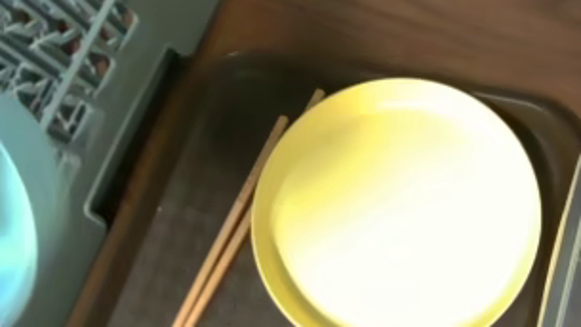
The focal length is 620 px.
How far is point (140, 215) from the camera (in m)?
0.478
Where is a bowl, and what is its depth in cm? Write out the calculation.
Position in the image: (399, 194)
Edges: (252, 221), (540, 221)
Span in the image = 540 − 252 = 288 px
Actual span ≈ 18.5 cm
Distance = focal length × actual span ÷ span in the image = 620 × 18.5 ÷ 288 = 39.8 cm
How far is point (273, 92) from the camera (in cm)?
48.4
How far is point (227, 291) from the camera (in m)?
0.428
